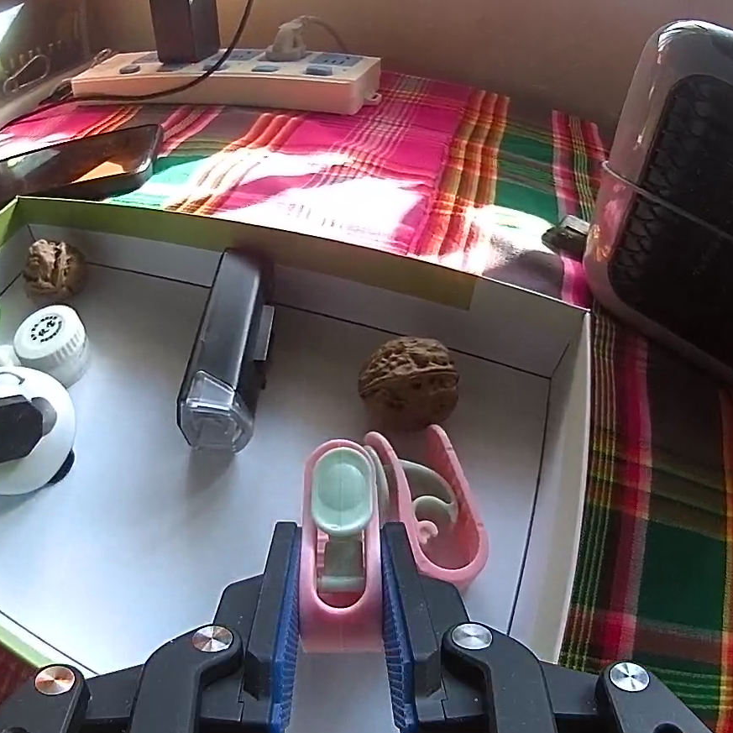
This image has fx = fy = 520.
> Of the two, the pink clip at (344,620) and the white cap at (50,343), which one is farther back?
The white cap.
> how wide is the walnut at (410,378), more than 0.7 inches?
Yep.
> What's the depth to the walnut at (410,378)?
5.7 inches.
> What is the true 3D distance from the pink clip at (344,620) to the walnut at (410,378)?
2.8 inches.
> Teleop here, how wide is the pink clip at (344,620) so I can set the jaws?
0.7 inches.
